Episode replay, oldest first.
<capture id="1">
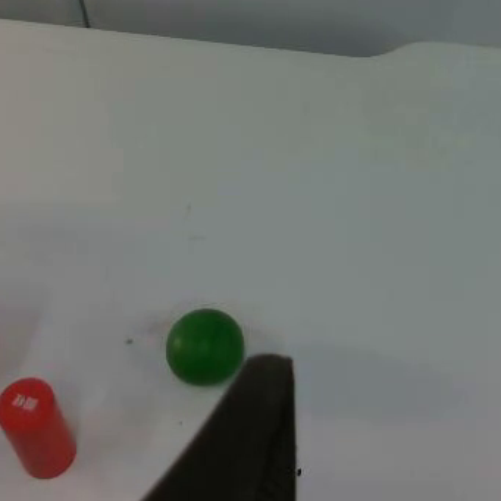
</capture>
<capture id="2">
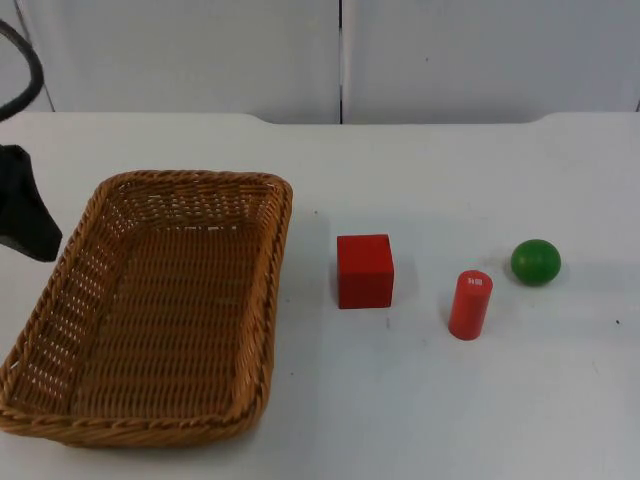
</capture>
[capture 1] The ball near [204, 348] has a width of 44 mm.
